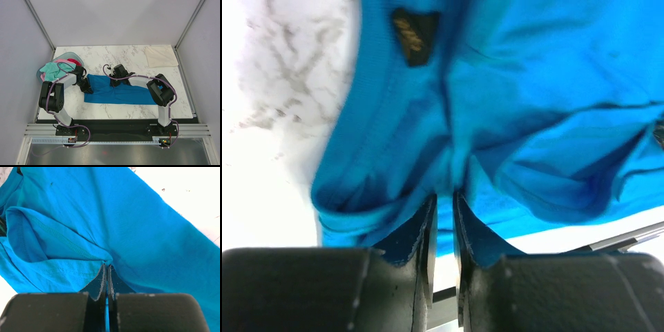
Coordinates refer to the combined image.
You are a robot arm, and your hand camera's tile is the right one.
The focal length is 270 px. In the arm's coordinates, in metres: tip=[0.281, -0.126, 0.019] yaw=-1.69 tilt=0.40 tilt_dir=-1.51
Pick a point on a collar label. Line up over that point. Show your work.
Collar label: pixel (414, 36)
Spot straight below the gripper: (441, 196)
Error right in the picture ≈ -0.007 m
Error up in the picture ≈ 0.088 m
Picture right, in the arm's axes = (cos(yaw), sin(yaw)) = (cos(-1.69), sin(-1.69)) = (-0.119, -0.993)
Picture up, in the arm's axes = (-sin(yaw), cos(yaw)) = (0.993, -0.119)
Move = error right * picture right + error up * picture up = -0.007 * (-0.119, -0.993) + 0.088 * (0.993, -0.119) = (0.088, -0.004) m
Target = tip + move = (0.281, -0.126) + (0.088, -0.004) = (0.369, -0.130) m
Length of the move = sqrt(0.088^2 + (-0.004)^2) = 0.088 m
Lined up before the move (within 0.02 m)? 0.088 >= 0.02, so no
